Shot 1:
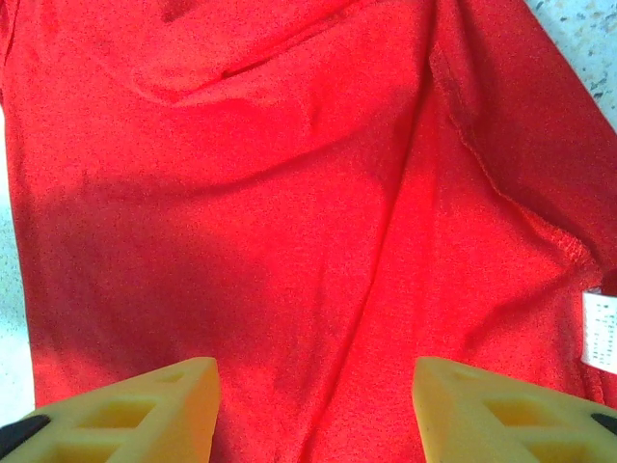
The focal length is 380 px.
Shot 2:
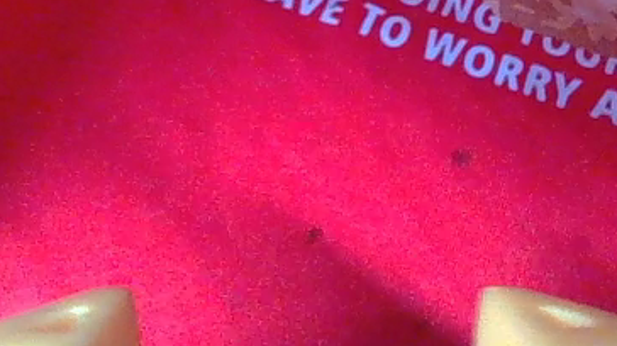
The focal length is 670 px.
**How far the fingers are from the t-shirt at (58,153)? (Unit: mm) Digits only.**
83

